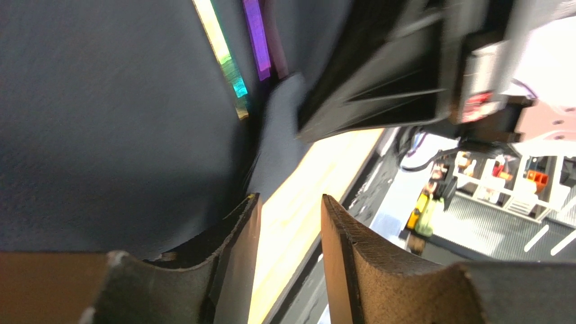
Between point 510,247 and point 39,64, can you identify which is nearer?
point 39,64

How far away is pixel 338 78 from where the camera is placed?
0.14 meters

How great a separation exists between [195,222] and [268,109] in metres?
0.07

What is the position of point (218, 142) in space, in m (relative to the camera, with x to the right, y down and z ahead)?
(-0.033, -0.010, 0.133)

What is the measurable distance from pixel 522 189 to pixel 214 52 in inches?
195.05

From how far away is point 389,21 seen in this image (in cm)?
11.4

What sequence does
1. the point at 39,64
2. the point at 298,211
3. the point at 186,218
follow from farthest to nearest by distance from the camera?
the point at 298,211, the point at 186,218, the point at 39,64

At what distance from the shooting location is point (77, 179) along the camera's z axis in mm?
89

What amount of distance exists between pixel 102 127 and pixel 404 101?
0.14 meters

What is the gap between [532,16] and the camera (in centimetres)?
10.2

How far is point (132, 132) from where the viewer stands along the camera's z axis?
0.322 ft

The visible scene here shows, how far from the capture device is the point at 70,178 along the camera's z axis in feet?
0.29

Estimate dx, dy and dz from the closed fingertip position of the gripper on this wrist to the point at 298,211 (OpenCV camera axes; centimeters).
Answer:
(0.5, 1.7, 8.0)

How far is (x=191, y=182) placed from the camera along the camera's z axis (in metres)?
0.13

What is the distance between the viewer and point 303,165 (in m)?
0.21

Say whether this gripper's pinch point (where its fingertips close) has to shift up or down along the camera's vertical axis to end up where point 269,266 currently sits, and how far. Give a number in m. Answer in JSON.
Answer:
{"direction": "down", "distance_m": 0.057}

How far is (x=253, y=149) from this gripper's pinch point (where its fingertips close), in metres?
0.03

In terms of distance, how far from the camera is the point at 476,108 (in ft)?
0.47

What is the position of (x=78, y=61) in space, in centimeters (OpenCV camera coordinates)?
(-5.8, -2.8, 7.9)

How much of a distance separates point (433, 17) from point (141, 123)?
11.4cm

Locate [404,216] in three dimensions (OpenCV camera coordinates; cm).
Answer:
(31.2, 14.4, 81.0)

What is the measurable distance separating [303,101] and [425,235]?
4.28 m

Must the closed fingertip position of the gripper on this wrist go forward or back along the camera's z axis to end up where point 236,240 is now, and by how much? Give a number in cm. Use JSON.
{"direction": "back", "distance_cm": 6.2}

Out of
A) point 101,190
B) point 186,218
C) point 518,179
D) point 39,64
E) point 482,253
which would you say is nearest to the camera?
point 39,64

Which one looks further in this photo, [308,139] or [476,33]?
[308,139]

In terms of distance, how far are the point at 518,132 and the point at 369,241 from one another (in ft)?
1.27

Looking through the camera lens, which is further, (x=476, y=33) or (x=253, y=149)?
(x=253, y=149)
